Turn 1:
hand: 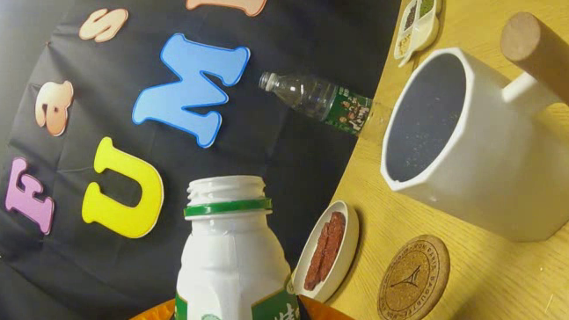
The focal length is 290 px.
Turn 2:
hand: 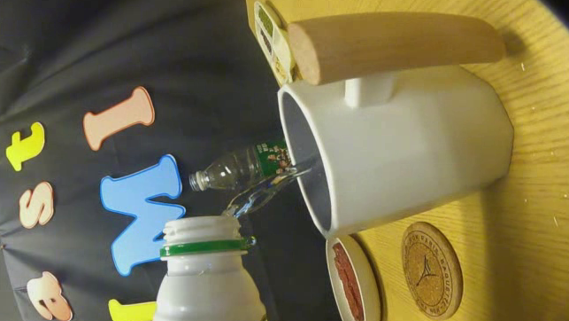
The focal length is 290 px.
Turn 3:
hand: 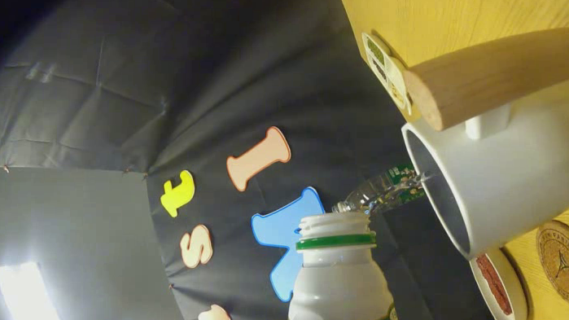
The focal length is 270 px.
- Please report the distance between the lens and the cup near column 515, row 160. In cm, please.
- 7.0 centimeters
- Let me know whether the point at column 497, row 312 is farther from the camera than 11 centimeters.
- yes
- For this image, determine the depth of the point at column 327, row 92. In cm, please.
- 88.1 centimeters
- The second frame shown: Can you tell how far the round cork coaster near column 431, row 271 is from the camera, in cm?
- 20.4 centimeters
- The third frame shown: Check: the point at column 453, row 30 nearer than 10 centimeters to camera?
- no
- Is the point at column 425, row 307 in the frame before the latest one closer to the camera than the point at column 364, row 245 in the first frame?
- yes
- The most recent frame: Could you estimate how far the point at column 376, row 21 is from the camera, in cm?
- 41.4 centimeters
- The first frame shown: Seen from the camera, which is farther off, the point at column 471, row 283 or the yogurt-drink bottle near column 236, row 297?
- the point at column 471, row 283
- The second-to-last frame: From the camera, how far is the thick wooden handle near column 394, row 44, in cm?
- 6.9 centimeters
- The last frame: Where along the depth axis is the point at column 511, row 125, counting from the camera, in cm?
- 7.2 centimeters
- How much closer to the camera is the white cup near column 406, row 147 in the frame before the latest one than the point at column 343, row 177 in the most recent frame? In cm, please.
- 68.3 centimeters
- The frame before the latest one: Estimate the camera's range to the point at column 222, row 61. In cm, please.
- 82.8 centimeters
